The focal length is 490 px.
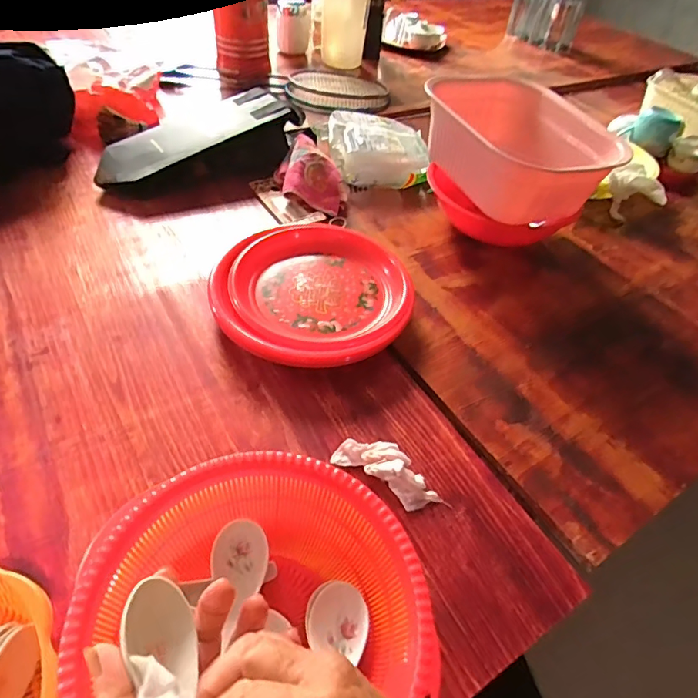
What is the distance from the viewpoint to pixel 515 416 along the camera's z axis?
1.931ft

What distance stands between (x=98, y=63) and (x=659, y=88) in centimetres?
124.9

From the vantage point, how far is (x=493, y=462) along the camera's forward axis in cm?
53.6

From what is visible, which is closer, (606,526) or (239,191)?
(606,526)

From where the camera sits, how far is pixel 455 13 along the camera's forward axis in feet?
5.778

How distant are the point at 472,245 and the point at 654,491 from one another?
439 millimetres

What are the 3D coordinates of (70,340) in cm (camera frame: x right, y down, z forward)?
(-33.5, -1.1, 59.0)

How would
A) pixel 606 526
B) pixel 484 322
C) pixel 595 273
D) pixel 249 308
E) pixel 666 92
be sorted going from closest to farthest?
pixel 606 526, pixel 249 308, pixel 484 322, pixel 595 273, pixel 666 92

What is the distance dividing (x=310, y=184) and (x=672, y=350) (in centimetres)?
58.8

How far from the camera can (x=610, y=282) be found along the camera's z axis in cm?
80.3

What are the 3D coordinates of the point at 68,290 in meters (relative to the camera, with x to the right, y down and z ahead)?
(-0.369, -0.077, 0.646)

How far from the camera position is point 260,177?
2.857 ft

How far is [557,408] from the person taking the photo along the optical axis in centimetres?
58.7

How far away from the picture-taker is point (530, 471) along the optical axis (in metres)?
0.530

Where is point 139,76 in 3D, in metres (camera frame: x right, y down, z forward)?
(-0.394, -0.511, 0.922)

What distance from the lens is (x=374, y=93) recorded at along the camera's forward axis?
1.154m

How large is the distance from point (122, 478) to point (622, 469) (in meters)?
0.527

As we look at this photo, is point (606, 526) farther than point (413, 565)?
Yes

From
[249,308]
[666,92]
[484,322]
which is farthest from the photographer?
[666,92]

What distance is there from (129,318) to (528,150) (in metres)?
0.717

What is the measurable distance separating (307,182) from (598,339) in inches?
19.75

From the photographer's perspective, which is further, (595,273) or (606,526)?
(595,273)

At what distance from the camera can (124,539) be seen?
14.01 inches
